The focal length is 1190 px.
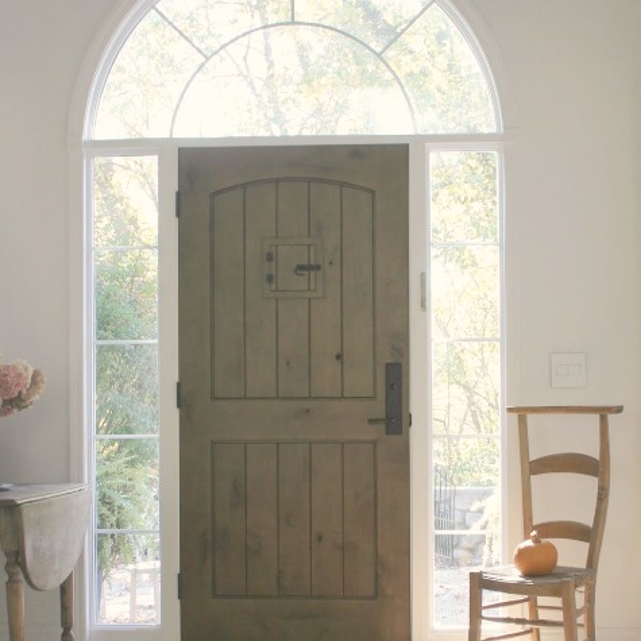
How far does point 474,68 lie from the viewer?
15.4ft

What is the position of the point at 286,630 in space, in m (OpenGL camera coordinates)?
(-0.13, -1.20, -4.63)

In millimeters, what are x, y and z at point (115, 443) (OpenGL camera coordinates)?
(-816, -489, -4732)

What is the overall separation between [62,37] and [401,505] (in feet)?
7.52

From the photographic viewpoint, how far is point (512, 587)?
4.06m

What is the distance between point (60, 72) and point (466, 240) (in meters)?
1.76

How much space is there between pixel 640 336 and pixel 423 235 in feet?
2.99

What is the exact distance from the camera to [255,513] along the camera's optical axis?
15.3ft

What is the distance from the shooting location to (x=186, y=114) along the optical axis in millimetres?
4743

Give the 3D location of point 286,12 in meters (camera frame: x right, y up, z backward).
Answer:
(-0.13, 1.23, -4.72)

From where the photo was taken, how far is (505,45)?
4.64 metres

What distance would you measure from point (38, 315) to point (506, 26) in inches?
85.2

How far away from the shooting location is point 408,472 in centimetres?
462

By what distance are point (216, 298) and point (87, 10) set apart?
1.27 metres

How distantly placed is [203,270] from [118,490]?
94cm

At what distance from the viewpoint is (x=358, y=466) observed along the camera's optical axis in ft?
15.2

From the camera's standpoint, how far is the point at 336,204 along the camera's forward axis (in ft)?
15.3

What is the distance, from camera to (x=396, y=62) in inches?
185
